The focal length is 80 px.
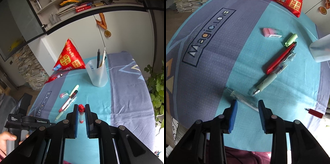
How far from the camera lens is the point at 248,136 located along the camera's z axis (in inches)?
4.98

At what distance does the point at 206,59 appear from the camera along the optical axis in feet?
0.377

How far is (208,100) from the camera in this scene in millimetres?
116

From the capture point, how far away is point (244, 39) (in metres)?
0.130

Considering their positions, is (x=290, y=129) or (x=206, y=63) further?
(x=206, y=63)

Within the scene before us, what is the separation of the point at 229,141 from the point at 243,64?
15.1 centimetres

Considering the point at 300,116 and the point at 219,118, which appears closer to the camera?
the point at 219,118

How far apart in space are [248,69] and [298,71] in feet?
0.389

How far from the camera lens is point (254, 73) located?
131mm

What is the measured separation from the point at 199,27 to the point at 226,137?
0.764 ft

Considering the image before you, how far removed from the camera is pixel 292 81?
0.147m

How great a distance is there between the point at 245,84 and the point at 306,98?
16.0 centimetres

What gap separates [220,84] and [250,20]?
0.493 ft

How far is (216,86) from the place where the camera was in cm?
11.9

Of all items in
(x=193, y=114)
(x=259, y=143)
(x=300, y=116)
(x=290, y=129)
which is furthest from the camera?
(x=300, y=116)

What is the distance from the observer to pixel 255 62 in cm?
13.3

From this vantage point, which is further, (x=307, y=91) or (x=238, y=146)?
(x=307, y=91)

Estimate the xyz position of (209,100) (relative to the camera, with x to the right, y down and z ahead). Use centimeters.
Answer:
(-6.5, 3.1, 11.6)

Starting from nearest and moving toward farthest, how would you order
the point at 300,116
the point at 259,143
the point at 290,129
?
1. the point at 290,129
2. the point at 259,143
3. the point at 300,116

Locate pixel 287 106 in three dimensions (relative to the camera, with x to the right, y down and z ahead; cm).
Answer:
(8.4, 5.2, 14.3)

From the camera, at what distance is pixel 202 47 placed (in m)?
0.113

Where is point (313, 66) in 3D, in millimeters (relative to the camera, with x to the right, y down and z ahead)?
(197, -48, 169)

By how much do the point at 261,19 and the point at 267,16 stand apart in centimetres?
2.7
